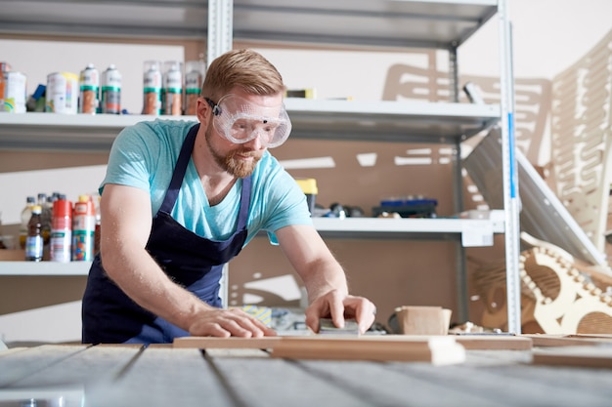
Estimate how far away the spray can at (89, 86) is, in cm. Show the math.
Endpoints: (89, 63), (89, 114)
Actual size ≈ 18.0 cm
Size in pixels = 114 - 63 = 51 px
Focal length ≈ 690 px
Depth = focal length × actual size / size in pixels = 690 × 18.0 / 51 = 243.5 cm
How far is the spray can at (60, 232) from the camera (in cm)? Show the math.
Endpoints: (61, 195), (60, 262)
Actual size ≈ 22.9 cm
Size in pixels = √((61 - 60)² + (262 - 195)²) = 67 px
Depth = focal length × actual size / size in pixels = 690 × 22.9 / 67 = 235.8 cm
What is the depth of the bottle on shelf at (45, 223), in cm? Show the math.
Endpoints: (44, 193), (44, 260)
Actual size ≈ 24.1 cm
Size in pixels = 260 - 193 = 67 px
Depth = focal length × actual size / size in pixels = 690 × 24.1 / 67 = 248.2 cm
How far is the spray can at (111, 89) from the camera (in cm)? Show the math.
Endpoints: (111, 64), (110, 113)
Actual size ≈ 17.7 cm
Size in pixels = √((111 - 110)² + (113 - 64)²) = 49 px
Depth = focal length × actual size / size in pixels = 690 × 17.7 / 49 = 249.2 cm
